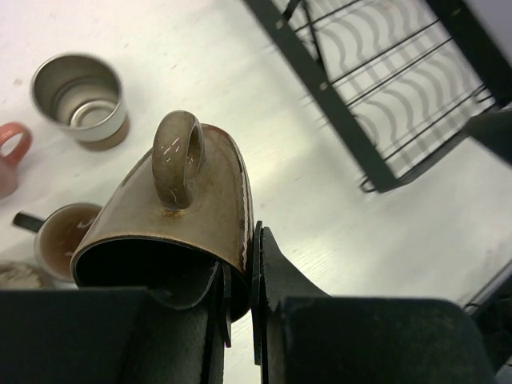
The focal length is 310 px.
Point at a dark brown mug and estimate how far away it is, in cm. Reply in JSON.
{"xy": [63, 238], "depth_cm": 28.1}
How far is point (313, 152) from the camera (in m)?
0.42
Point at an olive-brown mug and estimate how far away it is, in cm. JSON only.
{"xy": [189, 200], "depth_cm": 10.4}
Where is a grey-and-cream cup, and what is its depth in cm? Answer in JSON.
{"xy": [80, 97], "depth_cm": 33.7}
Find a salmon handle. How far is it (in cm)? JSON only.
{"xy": [12, 148], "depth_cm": 33.6}
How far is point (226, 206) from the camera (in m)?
0.12
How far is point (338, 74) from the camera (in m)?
0.45
